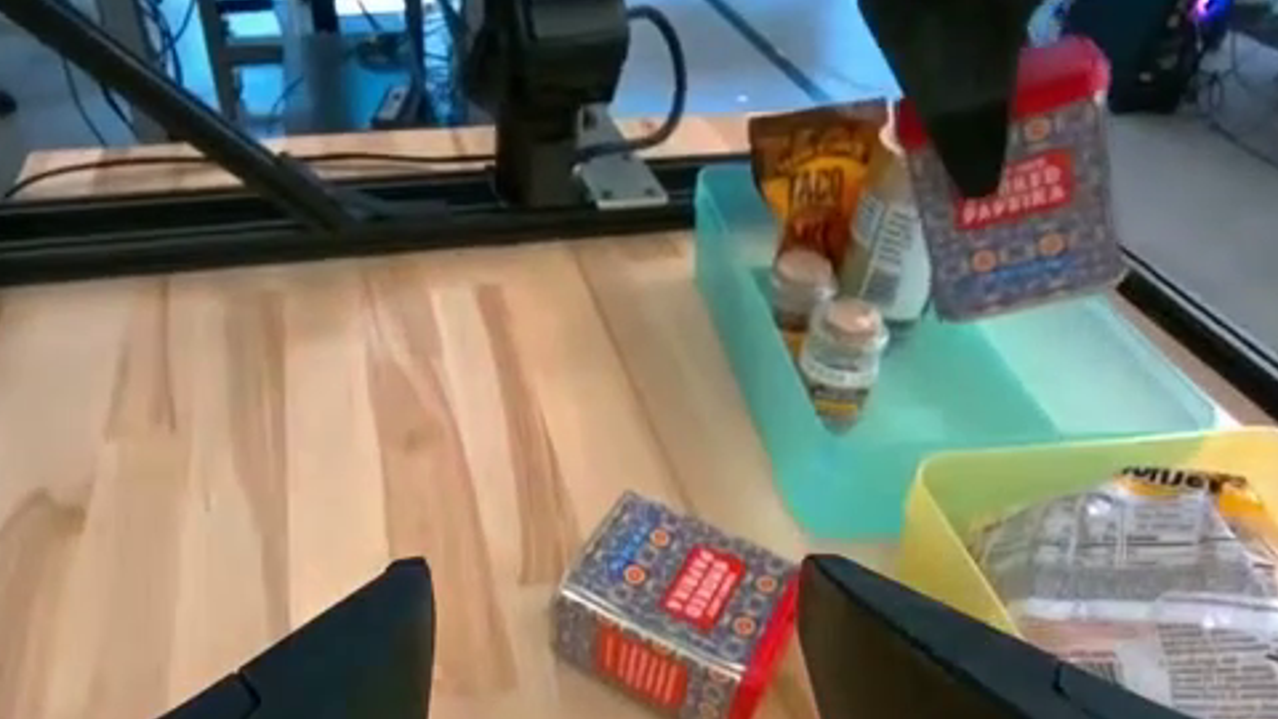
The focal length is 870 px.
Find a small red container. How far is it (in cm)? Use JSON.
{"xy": [1023, 248], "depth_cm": 30.7}
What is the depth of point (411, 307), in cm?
52.4
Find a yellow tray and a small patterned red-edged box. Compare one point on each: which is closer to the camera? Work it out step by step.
Yellow tray: pixel (975, 485), depth ≈ 35.7 cm
Small patterned red-edged box: pixel (674, 605), depth ≈ 31.9 cm
Compare the depths: 31.9 < 35.7
Closer: small patterned red-edged box
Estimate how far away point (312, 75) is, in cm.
253.6
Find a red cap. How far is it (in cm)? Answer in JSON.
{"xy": [1066, 67], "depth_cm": 27.6}
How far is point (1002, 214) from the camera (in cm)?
30.1
